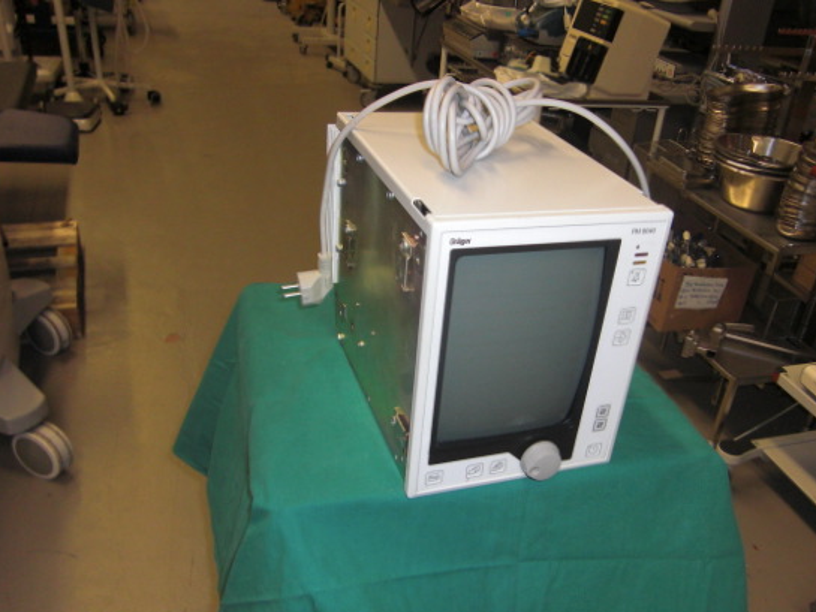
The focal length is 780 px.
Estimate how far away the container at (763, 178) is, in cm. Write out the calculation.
Endpoints: (715, 159), (798, 159)
Actual span ~ 23.2 cm
Span in pixels = 798 - 715 = 83 px
Distance = focal length * actual span / span in pixels = 780 * 23.2 / 83 = 218.0 cm
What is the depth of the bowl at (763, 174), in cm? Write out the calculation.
Endpoints: (715, 158), (799, 158)
Actual span ~ 23.3 cm
Span in pixels = 799 - 715 = 84 px
Distance = focal length * actual span / span in pixels = 780 * 23.3 / 84 = 216.4 cm
